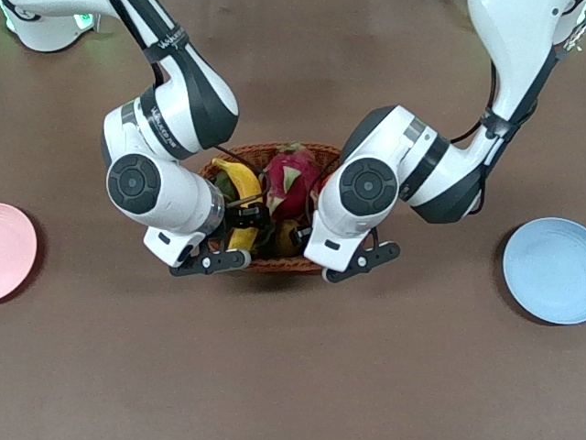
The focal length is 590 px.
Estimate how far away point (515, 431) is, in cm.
100.6
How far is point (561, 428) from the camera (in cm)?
100.9
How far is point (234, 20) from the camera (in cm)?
130.3
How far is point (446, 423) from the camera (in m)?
1.01
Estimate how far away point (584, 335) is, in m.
1.06
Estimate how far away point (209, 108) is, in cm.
72.8
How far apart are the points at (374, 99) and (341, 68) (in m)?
0.10
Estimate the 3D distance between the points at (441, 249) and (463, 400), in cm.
27.3
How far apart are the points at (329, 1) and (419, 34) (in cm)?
21.3
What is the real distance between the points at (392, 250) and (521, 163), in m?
0.45
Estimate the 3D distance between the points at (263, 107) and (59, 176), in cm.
43.4
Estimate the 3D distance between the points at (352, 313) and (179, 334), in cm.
31.4
